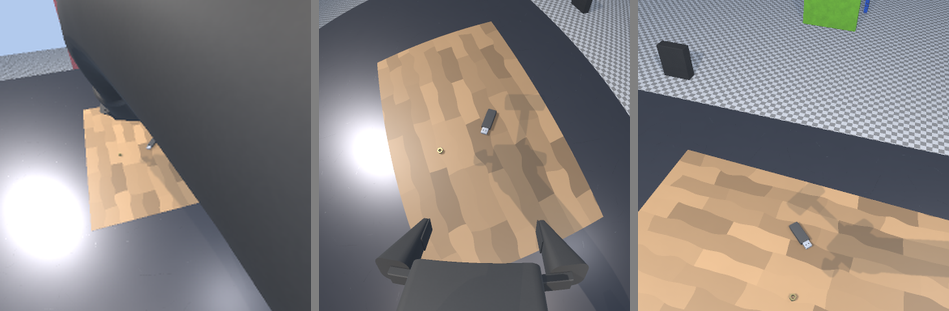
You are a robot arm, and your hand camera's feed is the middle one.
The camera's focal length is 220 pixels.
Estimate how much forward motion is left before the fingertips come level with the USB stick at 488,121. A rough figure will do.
30 centimetres

